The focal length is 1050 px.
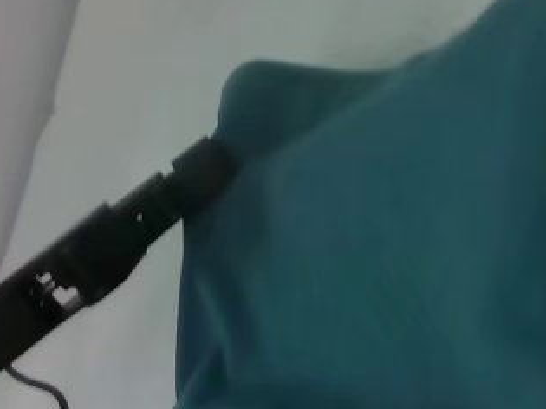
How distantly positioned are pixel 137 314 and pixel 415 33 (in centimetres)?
24.8

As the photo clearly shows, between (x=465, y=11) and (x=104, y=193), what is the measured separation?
14.26 inches

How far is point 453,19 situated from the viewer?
412 millimetres

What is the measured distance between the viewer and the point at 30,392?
0.71 m

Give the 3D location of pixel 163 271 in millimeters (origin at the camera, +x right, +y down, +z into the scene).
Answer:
(-59, 37, 582)

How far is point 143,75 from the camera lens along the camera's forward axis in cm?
72.1

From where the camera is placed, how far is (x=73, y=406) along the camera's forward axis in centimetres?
63.3

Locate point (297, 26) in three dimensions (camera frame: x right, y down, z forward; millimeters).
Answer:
(12, -90, 537)

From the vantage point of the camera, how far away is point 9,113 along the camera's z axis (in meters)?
0.92

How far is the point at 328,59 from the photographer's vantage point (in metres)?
0.49

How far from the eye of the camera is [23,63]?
3.065 ft

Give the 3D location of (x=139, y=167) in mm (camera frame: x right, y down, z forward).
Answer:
(-83, -23, 670)

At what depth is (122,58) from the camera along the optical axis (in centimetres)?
77.8

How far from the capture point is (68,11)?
960mm
